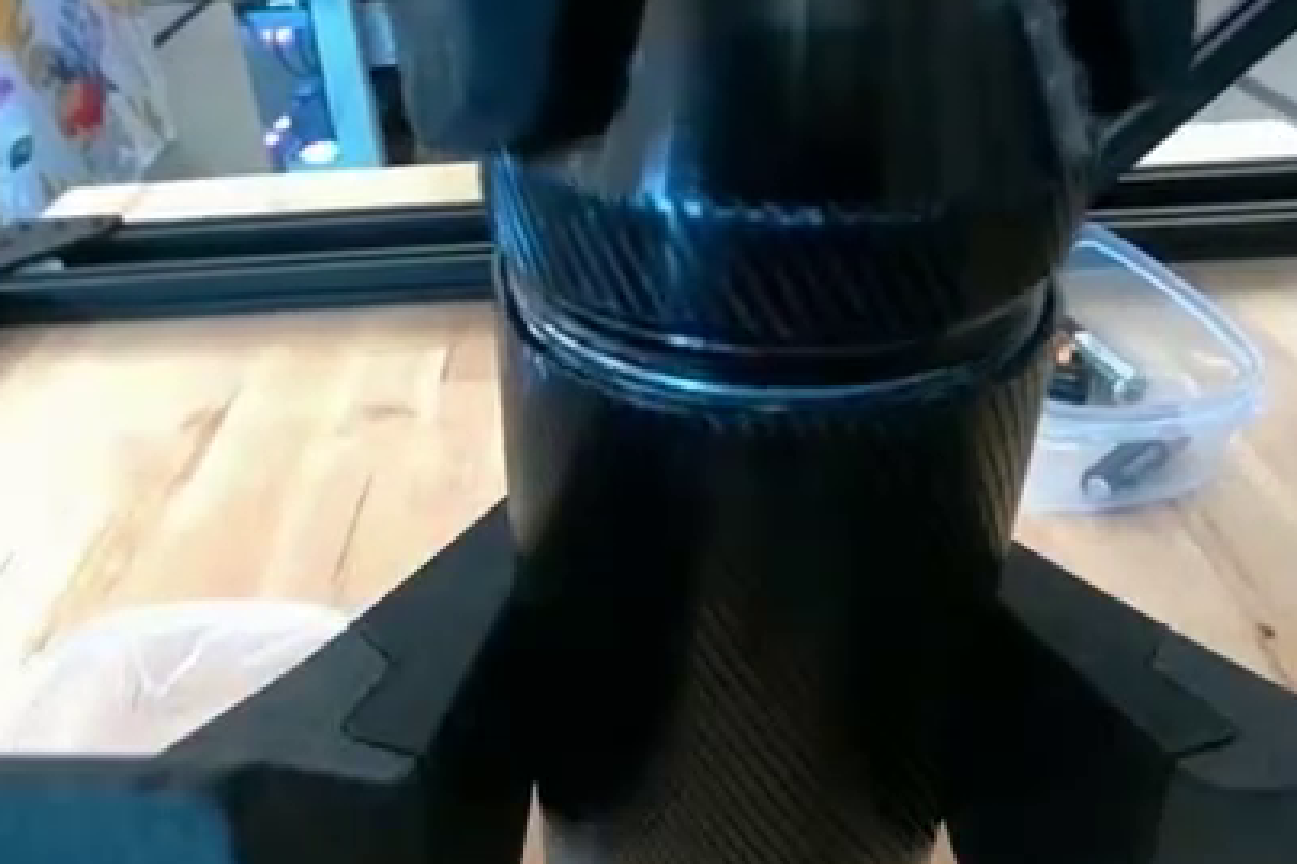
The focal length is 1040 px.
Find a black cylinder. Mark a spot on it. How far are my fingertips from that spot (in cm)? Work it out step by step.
Where the fingertips would meet: pixel (717, 540), depth ≈ 11.0 cm
Black cylinder: pixel (781, 255), depth ≈ 6.1 cm
Forward = object depth - fingertip depth = 6.1 - 11.0 = -4.9 cm
Right of the fingertips ≈ -0.1 cm
Down from the fingertips ≈ -2.5 cm
Straight-line distance = sqrt(forward^2 + right^2 + down^2) = sqrt((-4.9)^2 + (-0.1)^2 + (-2.5)^2) = 5.5 cm
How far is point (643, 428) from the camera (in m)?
0.068
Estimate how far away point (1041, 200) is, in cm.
6.3
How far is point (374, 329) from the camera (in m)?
0.460
